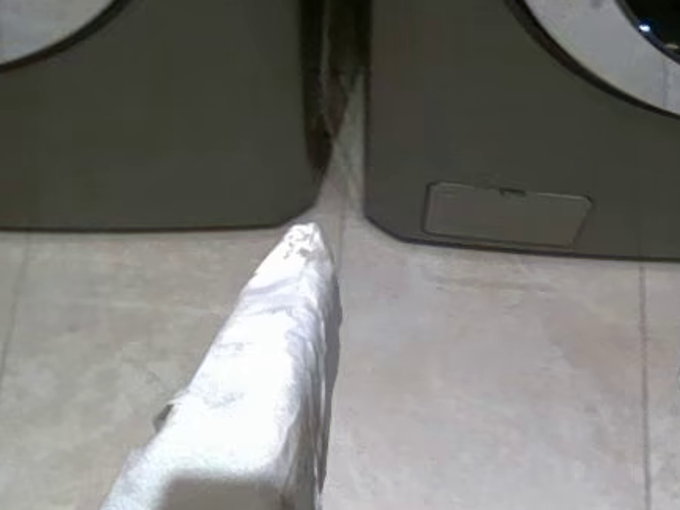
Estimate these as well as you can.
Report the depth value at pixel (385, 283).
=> around 115 centimetres
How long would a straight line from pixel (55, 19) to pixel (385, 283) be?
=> around 47 centimetres
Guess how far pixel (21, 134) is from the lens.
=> around 98 centimetres
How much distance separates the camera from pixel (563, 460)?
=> around 106 centimetres
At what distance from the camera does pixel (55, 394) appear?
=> around 110 centimetres
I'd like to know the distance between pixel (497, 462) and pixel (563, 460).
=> around 7 centimetres
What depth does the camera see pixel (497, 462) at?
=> around 106 centimetres
